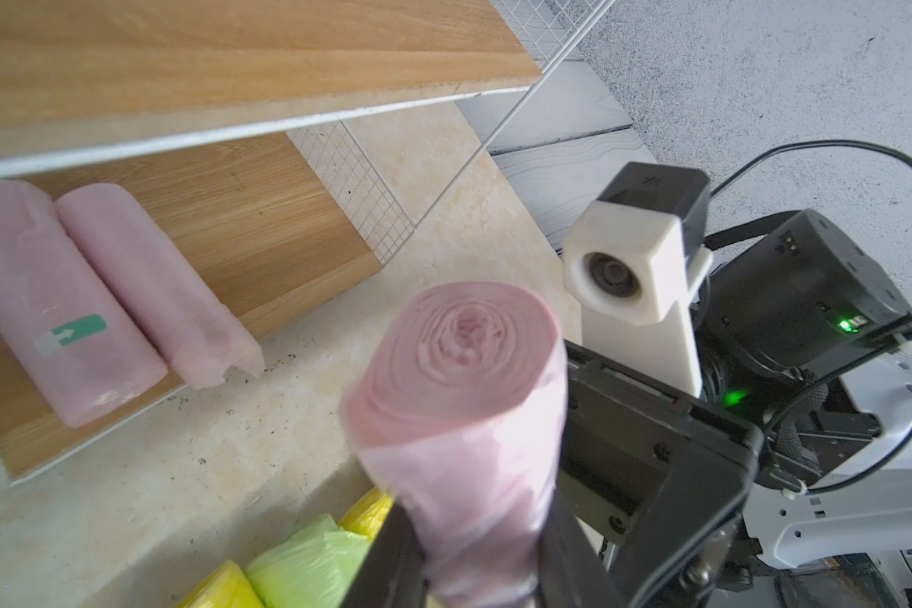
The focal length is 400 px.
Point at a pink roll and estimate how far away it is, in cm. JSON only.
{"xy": [203, 342], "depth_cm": 24.7}
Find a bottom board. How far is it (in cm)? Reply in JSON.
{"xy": [239, 201], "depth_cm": 35.7}
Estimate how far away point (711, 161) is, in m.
0.597
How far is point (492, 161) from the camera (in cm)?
71.7
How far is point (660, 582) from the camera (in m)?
0.111
